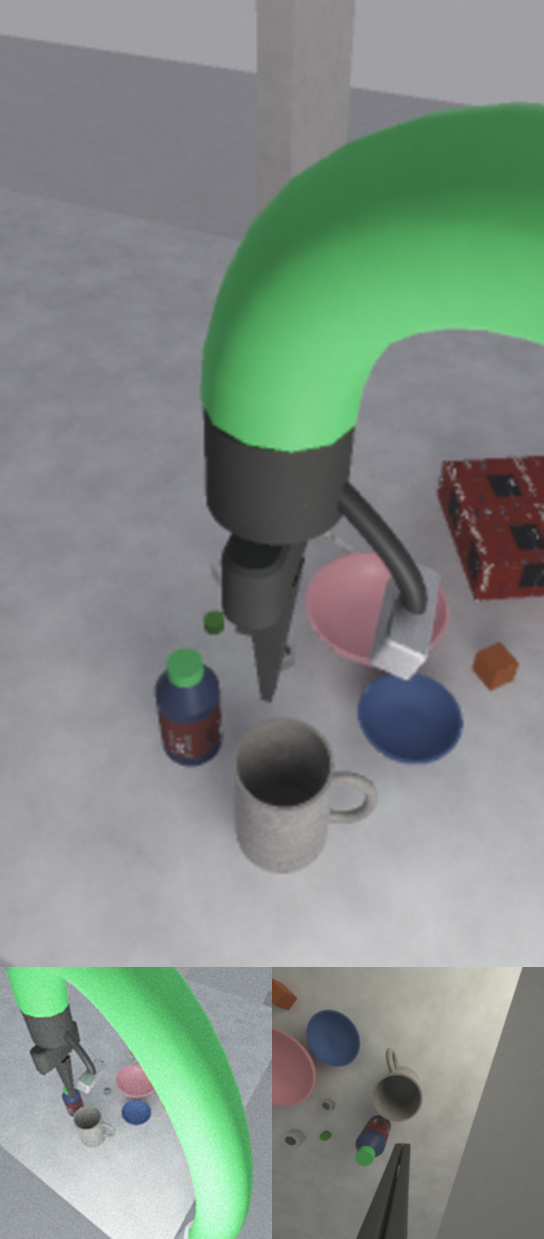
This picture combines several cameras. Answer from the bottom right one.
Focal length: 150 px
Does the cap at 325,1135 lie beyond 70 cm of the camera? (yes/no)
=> no
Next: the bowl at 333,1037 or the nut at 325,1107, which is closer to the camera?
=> Closer: the bowl
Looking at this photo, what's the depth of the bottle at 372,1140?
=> I'd say 26.6 cm.
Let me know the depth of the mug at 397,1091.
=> The camera is 32.5 cm from the mug at 397,1091.
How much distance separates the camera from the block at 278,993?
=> The depth is 25.5 cm.
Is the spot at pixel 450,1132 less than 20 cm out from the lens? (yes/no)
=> no
